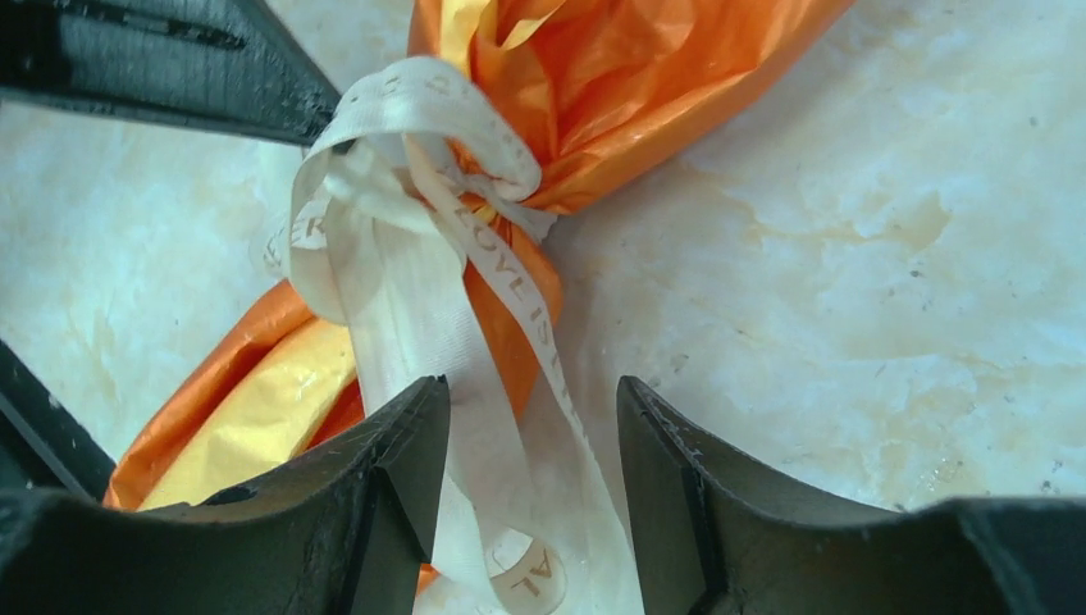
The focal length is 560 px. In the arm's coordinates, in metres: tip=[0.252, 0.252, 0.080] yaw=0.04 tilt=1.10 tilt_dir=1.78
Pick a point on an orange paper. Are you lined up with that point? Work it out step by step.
Orange paper: at (612, 77)
Going straight down, the gripper lands at: (584, 398)
Offset right in the image ~ 0.020 m
Offset up in the image ~ 0.107 m
Image right, in the arm's axes = (cos(yaw), sin(yaw)) = (cos(0.04), sin(0.04)) = (0.999, 0.040)
Image up, in the arm's axes = (-sin(yaw), cos(yaw)) = (-0.040, 0.999)
Move = offset right * image right + offset up * image up = 0.020 * (0.999, 0.040) + 0.107 * (-0.040, 0.999) = (0.016, 0.108) m
New position = tip + move = (0.252, 0.252) + (0.016, 0.108) = (0.268, 0.360) m
Length of the move = sqrt(0.016**2 + 0.108**2) = 0.109 m
Lined up (within 0.02 m)? 0.109 >= 0.02, so no
